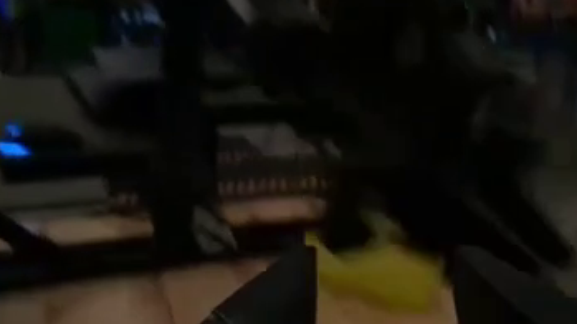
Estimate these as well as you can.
Operator: Looking at this photo, is the spot at pixel (75, 167) or the spot at pixel (329, 270) farther from where the picture was taken?
Robot: spot at pixel (75, 167)
Operator: Compare the depth of the spot at pixel (481, 303) and the spot at pixel (106, 319). Which is farther?
Robot: spot at pixel (106, 319)
Operator: Camera distance of the spot at pixel (554, 169) (centimetres)? Digits only.
Robot: 360.6
Operator: Looking at this photo, what's the depth of the spot at pixel (25, 296) (centimetres)? Digits only.
Robot: 67.9
Operator: what is distance of the spot at pixel (143, 248) to the camera
Measure in centimetres. Digits only.
Robot: 76.2
Operator: For the log: distance between the spot at pixel (481, 303) and the spot at pixel (143, 248) (centimetres)? Digits only.
Robot: 72.1
